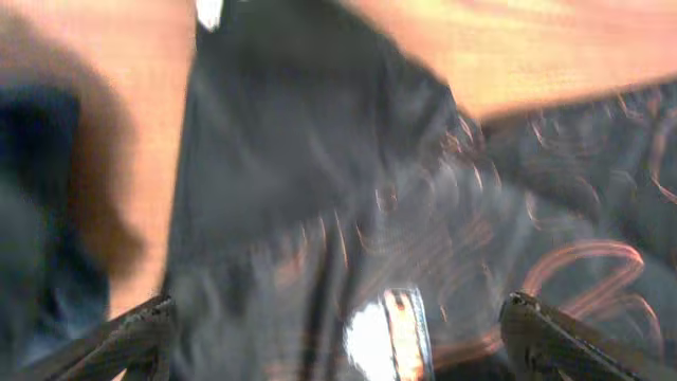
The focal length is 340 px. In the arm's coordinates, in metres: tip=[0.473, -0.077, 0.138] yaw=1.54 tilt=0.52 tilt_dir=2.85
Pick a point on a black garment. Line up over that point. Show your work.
Black garment: pixel (353, 195)
Where the gripper would land: (309, 249)
Error right in the picture ≈ 0.030 m
Error up in the picture ≈ 0.038 m
Picture right, in the arm's axes = (cos(yaw), sin(yaw)) = (cos(1.54), sin(1.54)) = (0.031, 1.000)
Picture up, in the arm's axes = (-sin(yaw), cos(yaw)) = (-1.000, 0.031)
Move = error right × picture right + error up × picture up = 0.030 × (0.031, 1.000) + 0.038 × (-1.000, 0.031) = (-0.037, 0.031) m
Goal = tip + move = (0.473, -0.077) + (-0.037, 0.031) = (0.436, -0.046) m
Distance to move = √((-0.037)² + 0.031²) = 0.048 m
Lined up before moving (within 0.02 m)? 0.048 ≥ 0.02, so no
